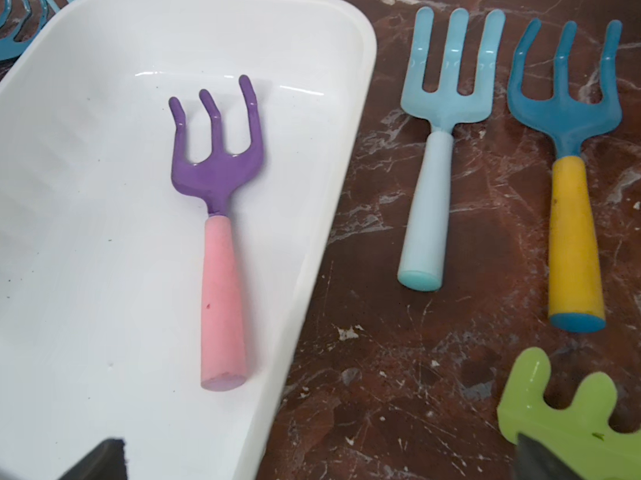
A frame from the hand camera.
In this image, the depth of the surface at (146, 181) is roughly 0.299 metres.
The range from the camera to the surface at (229, 309) is 0.228 metres.
The camera sees the surface at (349, 436) at a depth of 0.214 metres.
